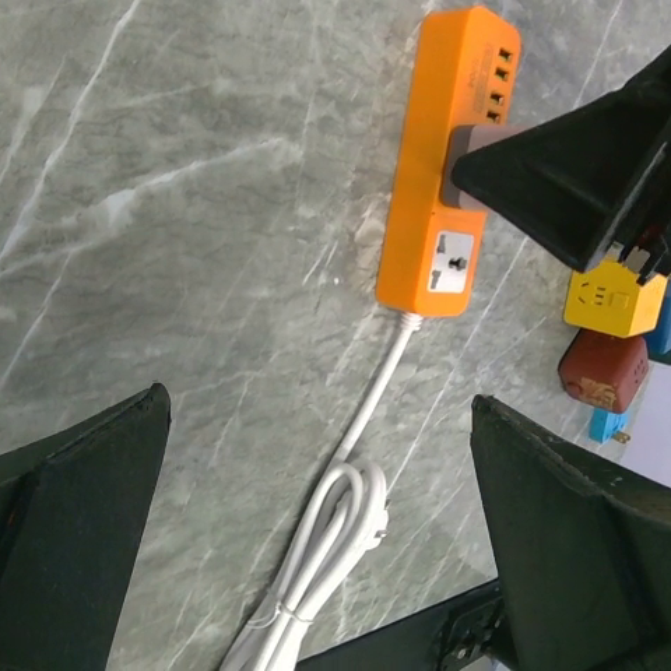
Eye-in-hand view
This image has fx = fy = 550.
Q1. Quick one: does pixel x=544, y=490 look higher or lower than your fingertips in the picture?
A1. Lower

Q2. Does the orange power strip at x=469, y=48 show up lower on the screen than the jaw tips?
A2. No

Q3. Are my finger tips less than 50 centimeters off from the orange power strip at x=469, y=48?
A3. Yes

